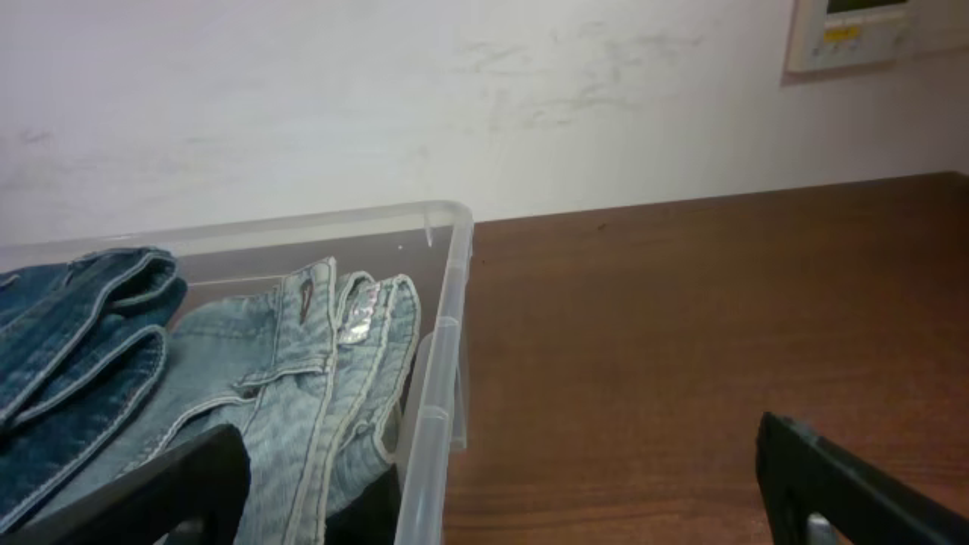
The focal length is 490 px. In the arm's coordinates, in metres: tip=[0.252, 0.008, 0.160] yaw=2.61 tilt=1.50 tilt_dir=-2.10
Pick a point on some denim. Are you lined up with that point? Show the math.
Denim: pixel (88, 308)
Going straight down, the gripper lands: below the image
Gap right in the image ≈ -0.203 m
Gap up in the image ≈ 0.137 m
Image right, in the arm's axes = (cos(yaw), sin(yaw)) = (cos(2.61), sin(2.61)) = (-0.862, 0.507)
Image up, in the arm's axes = (-sin(yaw), cos(yaw)) = (-0.507, -0.862)
Move = gap right × image right + gap up × image up = -0.203 × (-0.862, 0.507) + 0.137 × (-0.507, -0.862) = (0.106, -0.221) m
New position = tip + move = (0.252, 0.008) + (0.106, -0.221) = (0.358, -0.213) m
Distance to move = √(0.106² + (-0.221)²) = 0.245 m
Lined up (within 0.02 m)? 0.245 ≥ 0.02, so no
